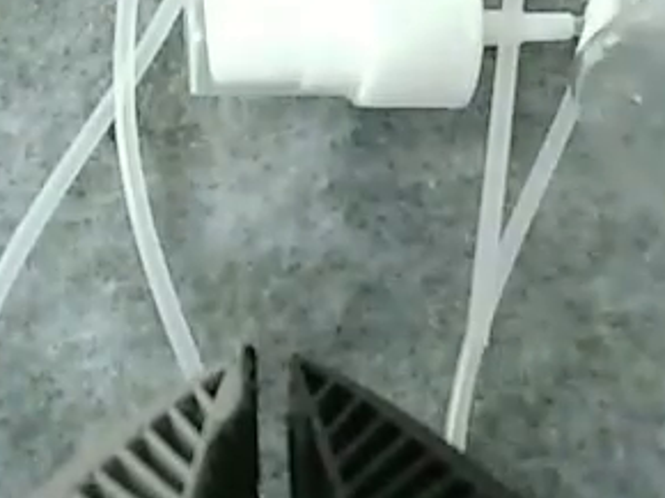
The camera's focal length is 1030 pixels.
**Question:** What's the distance to the spot at (276, 372) from the camera position?
a. 5.6 inches b. 3.9 inches
**Answer:** a

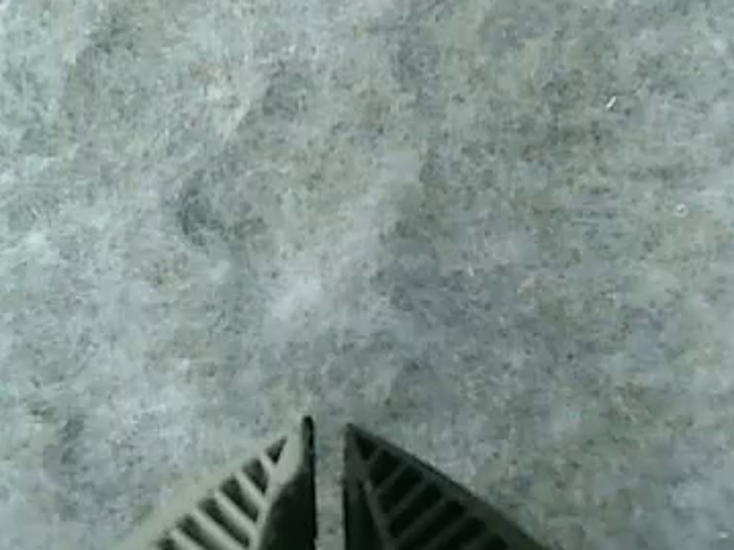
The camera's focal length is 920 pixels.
**Question:** What's the distance to the spot at (471, 430) from the camera position?
a. 9.4 inches b. 5.5 inches c. 3.2 inches
**Answer:** b

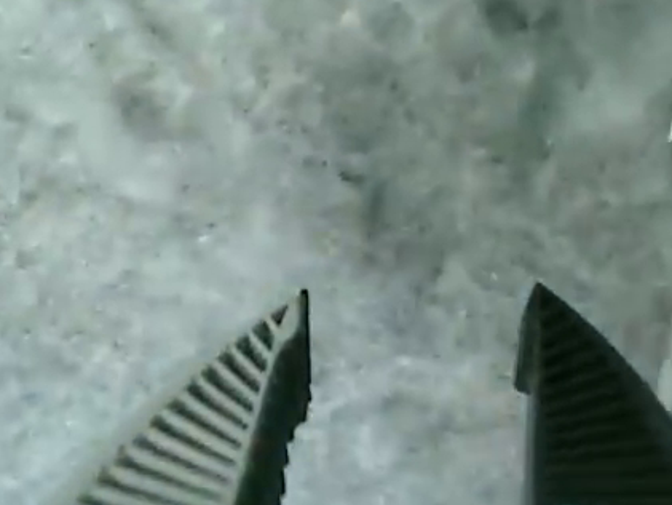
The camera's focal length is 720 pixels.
**Question:** What's the distance to the spot at (572, 411) from the camera position?
a. 2.3 inches b. 3.9 inches c. 1.4 inches d. 6.5 inches
**Answer:** b

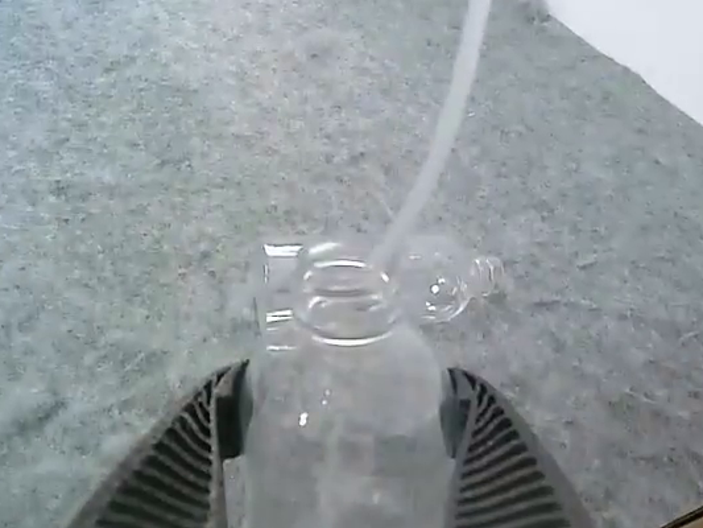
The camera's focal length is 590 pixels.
**Question:** What's the distance to the spot at (458, 277) from the camera position?
a. 24.2 inches b. 13.1 inches c. 44.9 inches
**Answer:** b

